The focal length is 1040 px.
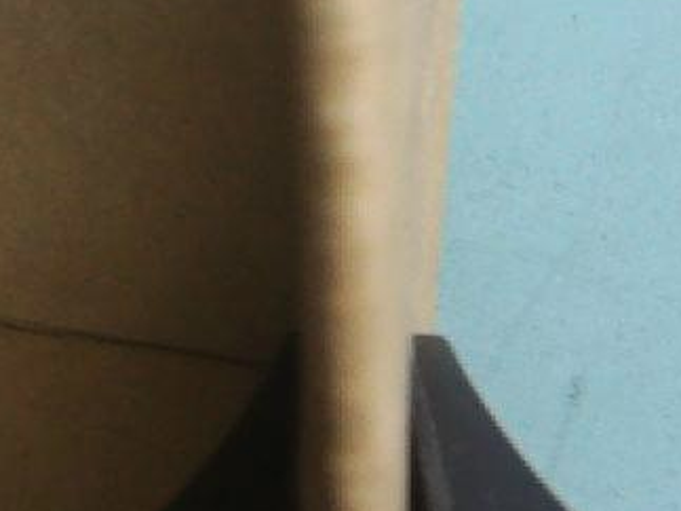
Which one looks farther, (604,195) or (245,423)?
(604,195)

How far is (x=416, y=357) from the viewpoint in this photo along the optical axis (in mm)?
113

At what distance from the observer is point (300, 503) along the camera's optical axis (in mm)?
87

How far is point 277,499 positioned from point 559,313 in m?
0.33

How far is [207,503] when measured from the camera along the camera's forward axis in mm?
86

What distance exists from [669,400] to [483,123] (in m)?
0.13

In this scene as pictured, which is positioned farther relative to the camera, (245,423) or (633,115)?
(633,115)

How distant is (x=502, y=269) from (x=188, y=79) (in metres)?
0.23

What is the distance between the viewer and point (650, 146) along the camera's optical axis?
16.40 inches

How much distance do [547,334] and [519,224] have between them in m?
0.04

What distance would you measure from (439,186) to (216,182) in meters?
0.21

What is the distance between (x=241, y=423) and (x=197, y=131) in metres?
0.10

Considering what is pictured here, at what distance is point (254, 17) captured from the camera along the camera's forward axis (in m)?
0.18

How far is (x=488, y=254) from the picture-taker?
1.311 ft

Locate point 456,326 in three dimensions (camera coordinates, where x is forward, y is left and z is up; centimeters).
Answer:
(39.4, -4.3, -2.6)

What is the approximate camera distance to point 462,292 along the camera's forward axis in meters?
0.40

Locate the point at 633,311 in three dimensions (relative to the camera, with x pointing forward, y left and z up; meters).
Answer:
(0.406, -0.113, -0.021)

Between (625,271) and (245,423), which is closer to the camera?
(245,423)

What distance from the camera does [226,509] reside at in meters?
0.09

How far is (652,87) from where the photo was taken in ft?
1.38

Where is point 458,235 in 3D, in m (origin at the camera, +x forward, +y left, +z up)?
(0.398, -0.045, 0.008)
